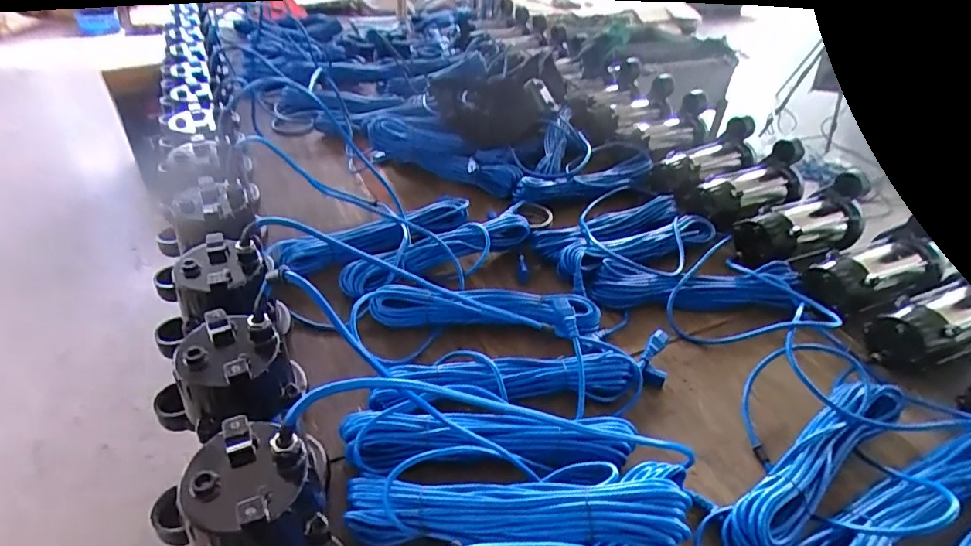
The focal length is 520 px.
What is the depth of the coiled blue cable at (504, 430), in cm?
61.3
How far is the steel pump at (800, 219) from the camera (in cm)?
99.6
